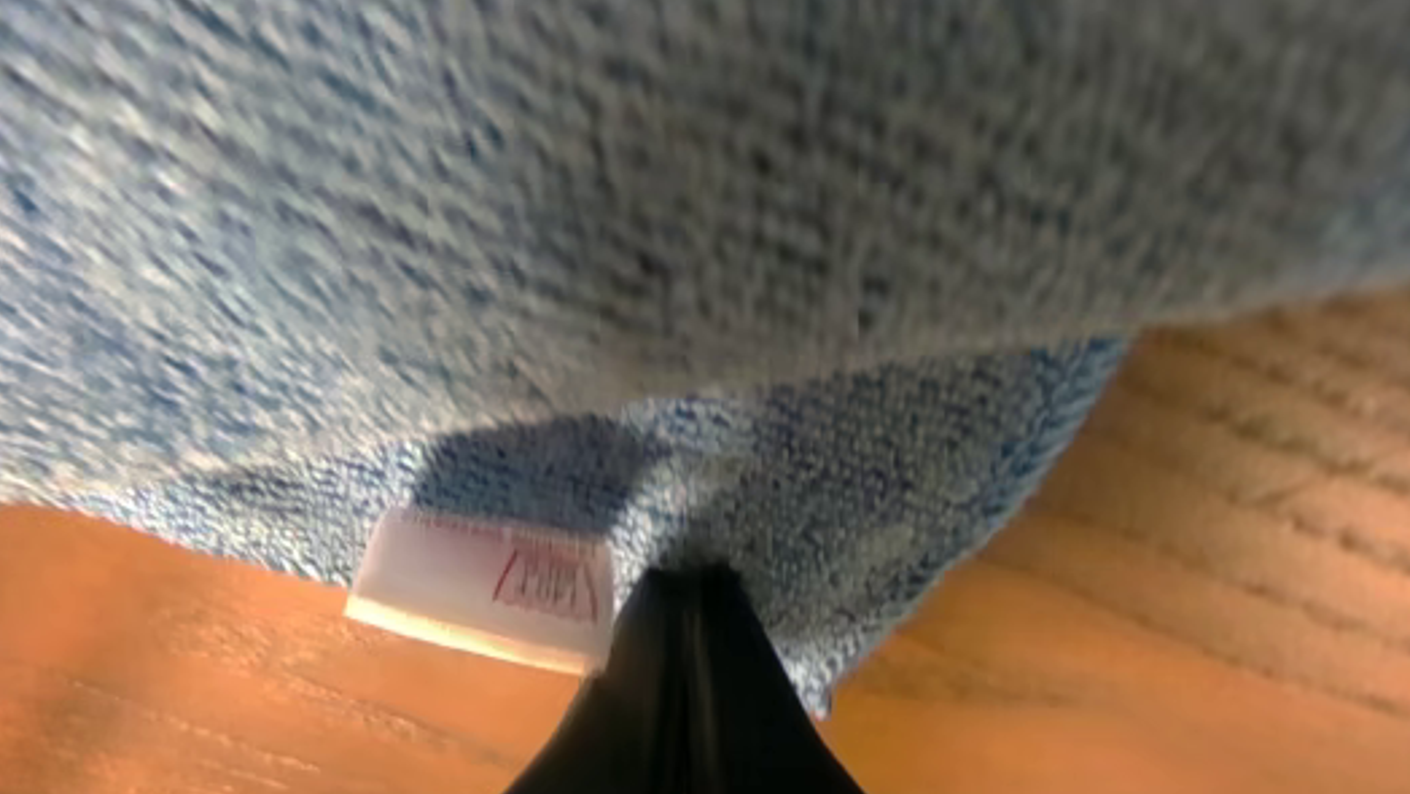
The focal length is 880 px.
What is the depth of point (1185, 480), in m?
0.079
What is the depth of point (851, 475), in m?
0.083
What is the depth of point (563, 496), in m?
0.088
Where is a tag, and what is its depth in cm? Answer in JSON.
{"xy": [480, 588], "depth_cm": 8.6}
